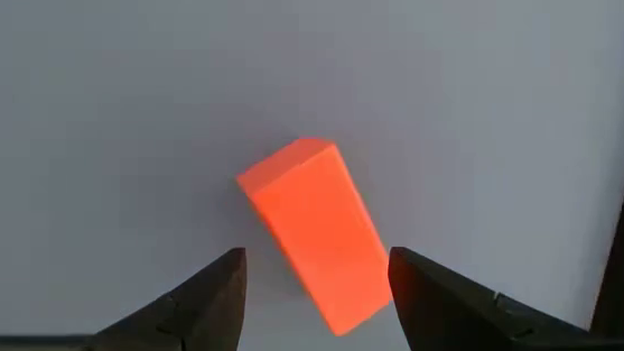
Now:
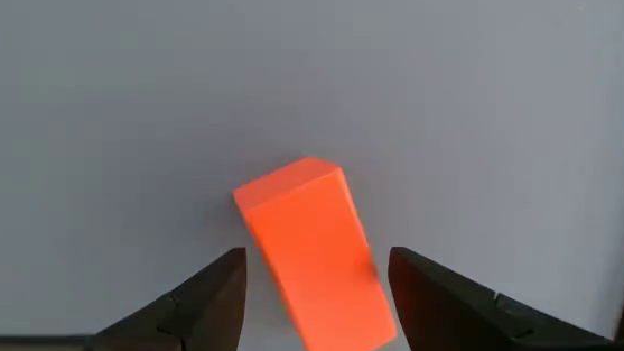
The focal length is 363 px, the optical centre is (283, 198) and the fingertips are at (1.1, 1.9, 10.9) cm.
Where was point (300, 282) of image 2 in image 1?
[308, 255]
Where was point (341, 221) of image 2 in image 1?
[341, 197]
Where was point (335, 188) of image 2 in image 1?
[332, 165]
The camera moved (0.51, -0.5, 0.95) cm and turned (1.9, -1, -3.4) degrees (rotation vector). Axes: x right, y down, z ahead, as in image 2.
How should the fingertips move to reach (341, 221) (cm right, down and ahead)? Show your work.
In image 1: (341, 197)
Lens distortion: small
Without the rotation = (341, 197) rotated by (-1.9, 1, 3.4) degrees = (347, 213)
Disparity in y = 213 - 221 = -8 px, too small to triangulate
Depth by eye: about 10.1 cm
Right of the camera = (x - centre x) * depth / focal length = (341 - 283) * 10.1 / 363 = 1.6 cm
Down from the camera = (y - centre y) * depth / focal length = (221 - 198) * 10.1 / 363 = 0.6 cm
Offset = (right, down, depth) - fingertips = (1.6, 0.6, 10.1) - (1.1, 1.9, 10.9) = (0.5, -1.3, -0.8) cm
Between the fingers? maybe
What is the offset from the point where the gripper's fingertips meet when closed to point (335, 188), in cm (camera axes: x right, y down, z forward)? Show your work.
In image 1: (332, 165)
Lens distortion: small
Without the rotation = (332, 165) rotated by (-1.9, 1, 3.4) degrees = (340, 180)
Disparity in y = 180 - 188 = -8 px, too small to triangulate
Depth by eye: about 9.8 cm
Right of the camera = (x - centre x) * depth / focal length = (335 - 283) * 9.8 / 363 = 1.4 cm
Down from the camera = (y - centre y) * depth / focal length = (188 - 198) * 9.8 / 363 = -0.3 cm
Offset = (right, down, depth) - fingertips = (1.4, -0.3, 9.8) - (1.1, 1.9, 10.9) = (0.3, -2.2, -1.1) cm
Between the fingers? no
